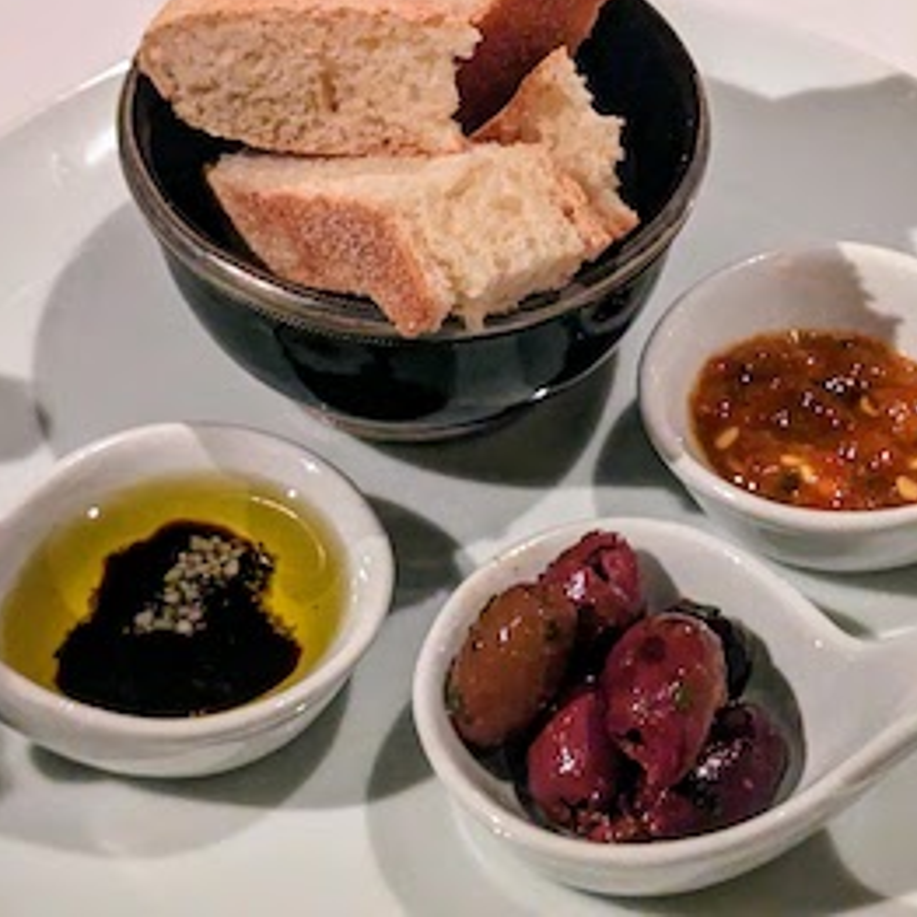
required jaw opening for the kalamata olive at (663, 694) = 2.2 centimeters.
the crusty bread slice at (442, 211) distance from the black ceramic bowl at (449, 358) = 2.9 centimeters.
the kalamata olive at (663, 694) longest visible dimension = 3.1 centimeters.
